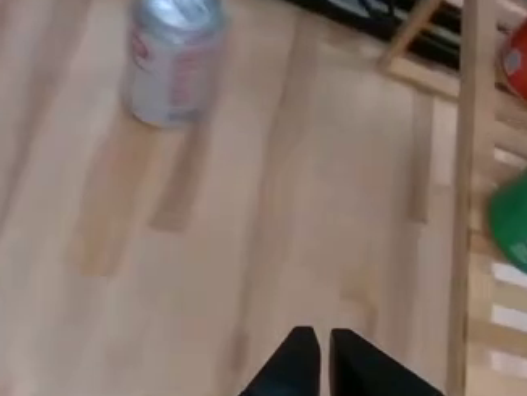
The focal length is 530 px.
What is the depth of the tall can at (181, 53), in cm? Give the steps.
Actual size ≈ 6.3 cm
Endpoints: (130, 49), (220, 56)
Size in the image = √((220 − 130)² + (56 − 49)²) = 90 px
Distance from the camera = focal length × actual size ÷ size in the image = 530 × 6.3 ÷ 90 = 37.1 cm
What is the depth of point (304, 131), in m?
0.495
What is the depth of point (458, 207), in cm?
32.7
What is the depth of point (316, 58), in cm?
52.7
